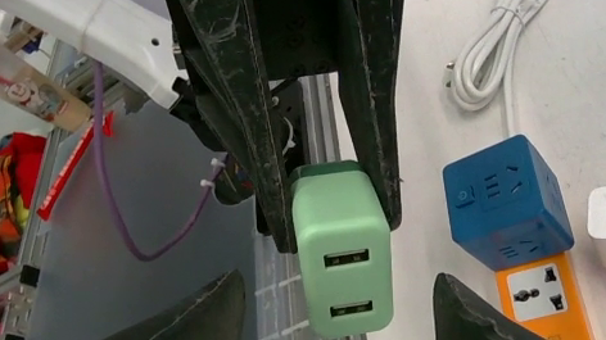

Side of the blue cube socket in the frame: right.
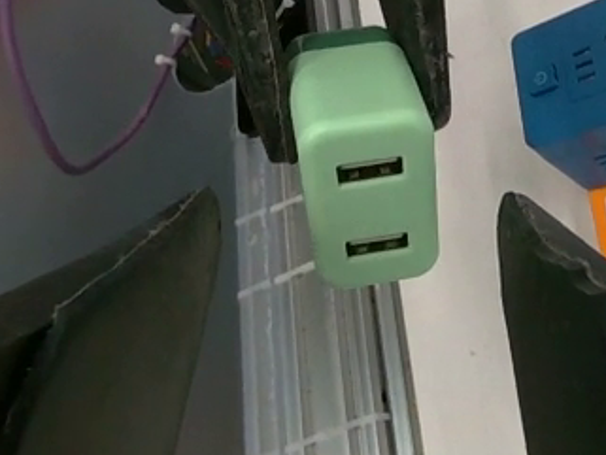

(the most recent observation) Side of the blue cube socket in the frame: right.
